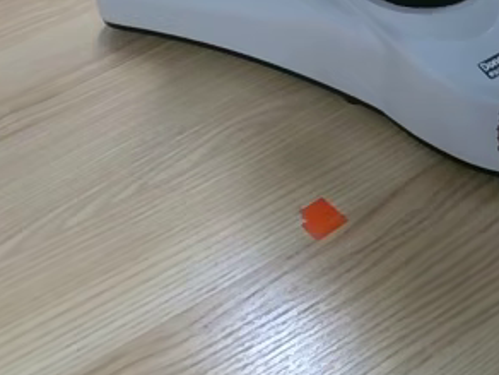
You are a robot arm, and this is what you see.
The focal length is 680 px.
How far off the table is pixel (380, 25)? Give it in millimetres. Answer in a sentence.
It's 66 mm up.
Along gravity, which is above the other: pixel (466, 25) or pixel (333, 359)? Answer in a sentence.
It's pixel (466, 25).
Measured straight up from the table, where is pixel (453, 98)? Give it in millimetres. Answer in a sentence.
It's 49 mm up.
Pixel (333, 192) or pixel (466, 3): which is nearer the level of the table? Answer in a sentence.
It's pixel (333, 192).
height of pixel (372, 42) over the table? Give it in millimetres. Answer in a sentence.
Its height is 59 mm.
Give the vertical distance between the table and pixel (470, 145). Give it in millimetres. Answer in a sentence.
It's 27 mm up.
